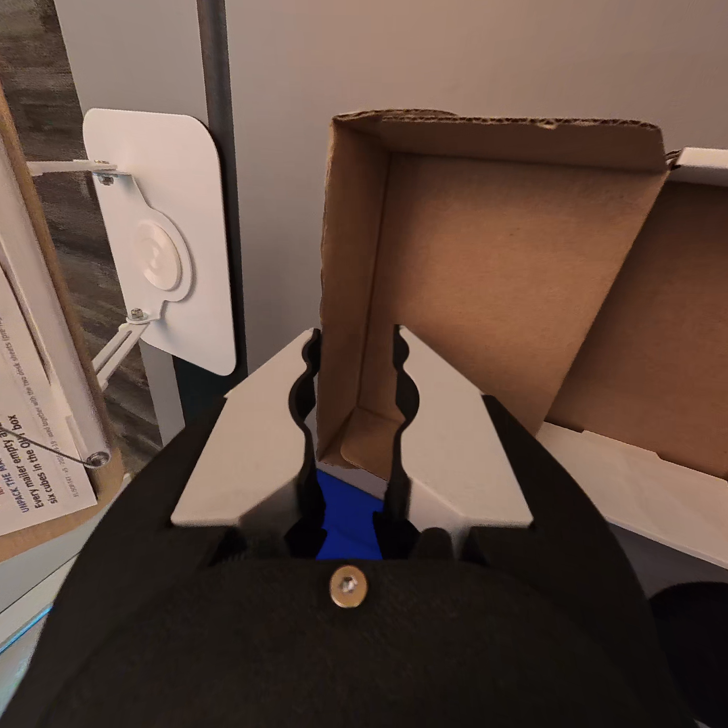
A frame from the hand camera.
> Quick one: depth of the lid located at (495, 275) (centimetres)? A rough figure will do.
about 14 cm
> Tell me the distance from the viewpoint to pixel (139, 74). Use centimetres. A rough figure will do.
about 24 cm
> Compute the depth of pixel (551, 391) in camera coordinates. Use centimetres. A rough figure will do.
about 15 cm
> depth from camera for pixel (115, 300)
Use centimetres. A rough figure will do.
about 172 cm
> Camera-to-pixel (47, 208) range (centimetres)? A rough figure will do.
about 163 cm
